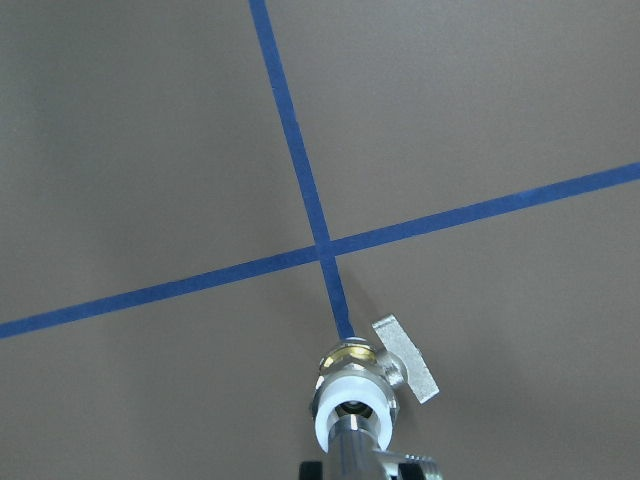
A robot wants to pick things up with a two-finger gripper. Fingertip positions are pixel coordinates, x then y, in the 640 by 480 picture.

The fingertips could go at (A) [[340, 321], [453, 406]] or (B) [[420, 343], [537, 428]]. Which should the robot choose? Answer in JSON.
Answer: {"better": "A", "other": "finger_hits_object"}

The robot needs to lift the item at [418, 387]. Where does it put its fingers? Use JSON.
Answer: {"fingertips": [[367, 369], [430, 329]]}

